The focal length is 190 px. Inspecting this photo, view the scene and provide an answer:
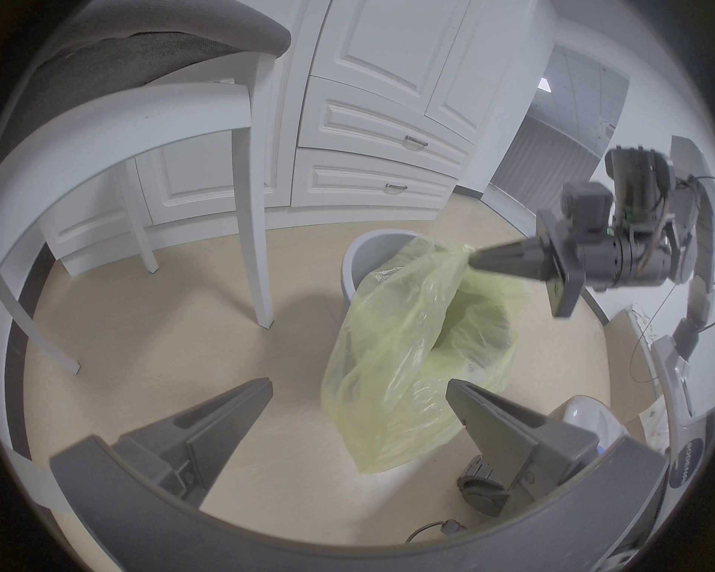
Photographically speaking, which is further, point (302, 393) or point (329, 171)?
point (329, 171)

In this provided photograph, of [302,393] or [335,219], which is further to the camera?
[335,219]

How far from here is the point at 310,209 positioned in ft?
1.994

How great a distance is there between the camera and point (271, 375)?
31.3cm

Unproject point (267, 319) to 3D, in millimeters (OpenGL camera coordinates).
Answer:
(-174, -65, -352)

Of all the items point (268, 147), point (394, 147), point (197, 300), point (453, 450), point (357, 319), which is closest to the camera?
point (357, 319)

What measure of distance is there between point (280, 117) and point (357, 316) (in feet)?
1.650

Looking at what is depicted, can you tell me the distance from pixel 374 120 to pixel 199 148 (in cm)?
46.6

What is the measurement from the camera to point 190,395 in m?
0.238

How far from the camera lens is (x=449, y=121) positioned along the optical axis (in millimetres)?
547

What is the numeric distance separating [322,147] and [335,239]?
0.945 feet

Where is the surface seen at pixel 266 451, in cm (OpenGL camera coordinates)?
(-14.2, -25.8, -22.6)

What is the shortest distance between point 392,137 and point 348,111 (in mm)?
177

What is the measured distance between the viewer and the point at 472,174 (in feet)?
5.482

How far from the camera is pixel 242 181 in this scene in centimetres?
16.7

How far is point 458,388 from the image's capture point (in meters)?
0.080

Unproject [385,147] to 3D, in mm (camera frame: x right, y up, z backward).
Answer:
(91, 447, -543)

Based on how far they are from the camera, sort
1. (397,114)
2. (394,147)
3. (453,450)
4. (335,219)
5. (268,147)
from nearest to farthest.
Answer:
(453,450) → (268,147) → (397,114) → (394,147) → (335,219)

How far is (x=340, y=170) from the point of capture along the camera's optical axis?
21.50 inches

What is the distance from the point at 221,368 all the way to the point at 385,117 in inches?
29.32

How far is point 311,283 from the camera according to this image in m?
0.489

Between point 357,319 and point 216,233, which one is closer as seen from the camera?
point 357,319

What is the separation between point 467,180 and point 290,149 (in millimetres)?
2001
